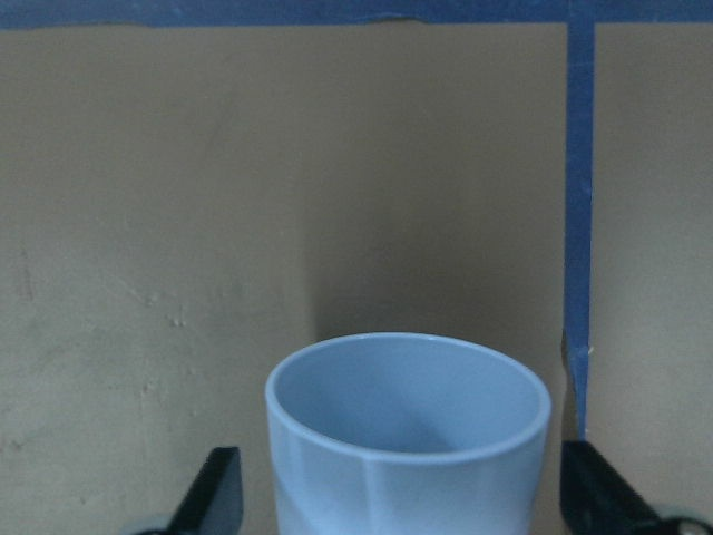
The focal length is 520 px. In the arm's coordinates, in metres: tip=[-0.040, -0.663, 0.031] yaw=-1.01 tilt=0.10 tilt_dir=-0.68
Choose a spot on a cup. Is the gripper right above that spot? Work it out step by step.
Cup: pixel (404, 434)
Spot straight below the gripper: (388, 430)
Gap right in the image ≈ 0.006 m
Gap up in the image ≈ -0.001 m
Image right, in the arm's axes = (cos(yaw), sin(yaw)) = (cos(-1.01), sin(-1.01)) = (0.532, -0.847)
Image up, in the arm's axes = (-sin(yaw), cos(yaw)) = (0.847, 0.532)
Move = gap right · image right + gap up · image up = 0.006 · (0.532, -0.847) + (-0.001) · (0.847, 0.532) = (0.002, -0.006) m
New position = tip + move = (-0.040, -0.663) + (0.002, -0.006) = (-0.038, -0.669) m
Distance to move = √(0.002² + (-0.006)²) = 0.006 m
Lined up (within 0.02 m)? 0.006 < 0.02, so yes
